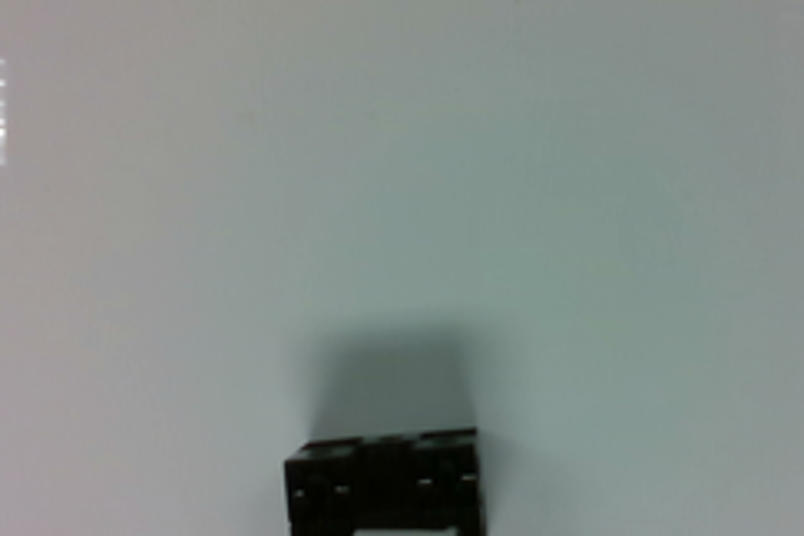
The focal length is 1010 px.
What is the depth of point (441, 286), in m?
0.341
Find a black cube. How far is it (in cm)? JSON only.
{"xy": [378, 478], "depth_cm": 30.7}
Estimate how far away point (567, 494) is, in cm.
34.3
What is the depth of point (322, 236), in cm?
34.0
